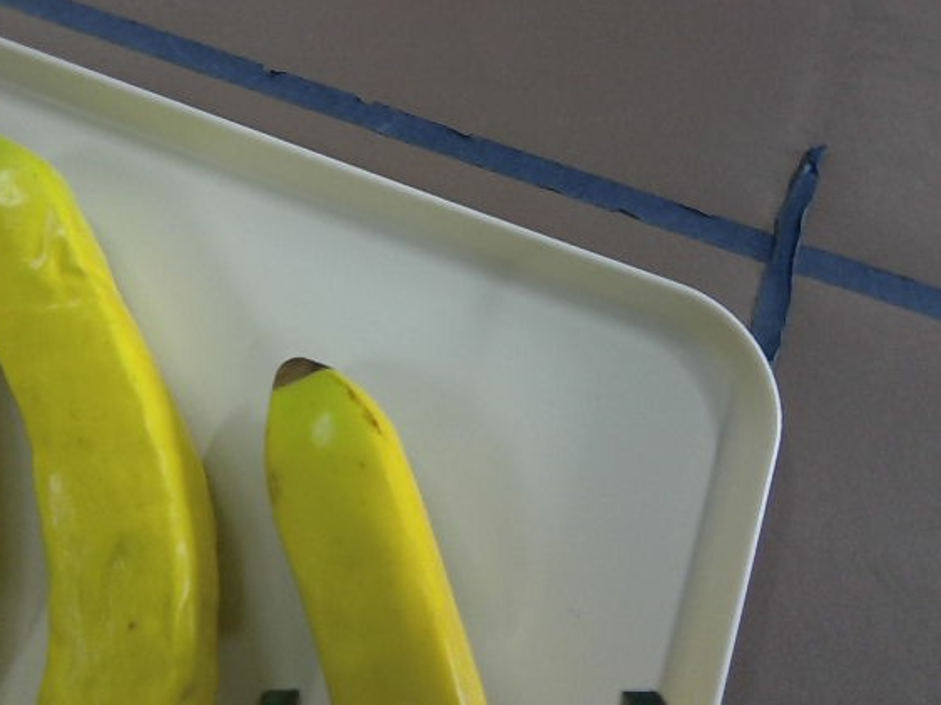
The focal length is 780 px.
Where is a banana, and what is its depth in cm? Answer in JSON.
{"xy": [348, 508], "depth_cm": 16.6}
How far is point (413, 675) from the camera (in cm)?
15.8
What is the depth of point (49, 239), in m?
0.188
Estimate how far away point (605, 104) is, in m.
0.242
